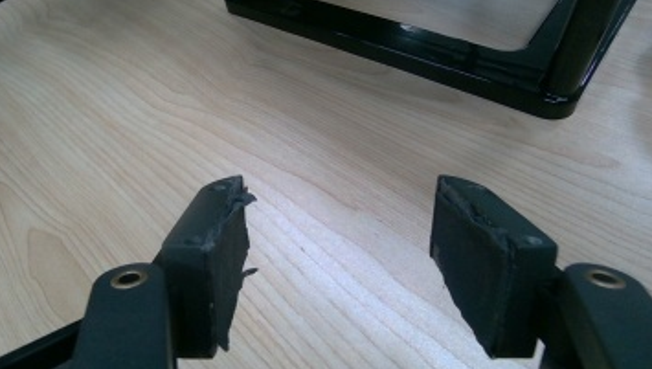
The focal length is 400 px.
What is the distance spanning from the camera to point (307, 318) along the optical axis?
0.585 ft

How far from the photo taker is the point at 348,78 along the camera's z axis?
0.861ft

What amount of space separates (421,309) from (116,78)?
0.277 m

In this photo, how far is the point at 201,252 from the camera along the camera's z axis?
2.71 inches

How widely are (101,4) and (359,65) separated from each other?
10.94 inches

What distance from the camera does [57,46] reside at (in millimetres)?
343

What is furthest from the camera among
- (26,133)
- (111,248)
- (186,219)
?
(26,133)

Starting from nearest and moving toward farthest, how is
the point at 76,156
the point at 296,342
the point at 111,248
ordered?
the point at 296,342
the point at 111,248
the point at 76,156

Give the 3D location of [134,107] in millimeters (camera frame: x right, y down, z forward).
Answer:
(-137, -55, 279)

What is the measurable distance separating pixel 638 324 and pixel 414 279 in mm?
125

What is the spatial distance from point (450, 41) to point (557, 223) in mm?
127

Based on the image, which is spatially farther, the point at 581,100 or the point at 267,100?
the point at 267,100

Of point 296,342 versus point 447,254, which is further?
point 296,342

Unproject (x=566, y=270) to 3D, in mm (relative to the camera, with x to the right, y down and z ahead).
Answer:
(41, 15, 69)

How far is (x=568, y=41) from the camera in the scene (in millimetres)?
190

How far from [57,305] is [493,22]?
31.2cm

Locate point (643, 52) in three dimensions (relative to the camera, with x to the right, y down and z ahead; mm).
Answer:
(183, -76, 237)

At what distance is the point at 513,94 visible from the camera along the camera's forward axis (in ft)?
0.732

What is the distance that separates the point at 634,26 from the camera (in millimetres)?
251

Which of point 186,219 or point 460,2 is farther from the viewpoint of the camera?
point 460,2

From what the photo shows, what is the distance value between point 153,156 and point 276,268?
118 mm

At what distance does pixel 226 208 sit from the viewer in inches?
3.32

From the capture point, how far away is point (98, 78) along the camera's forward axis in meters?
0.306
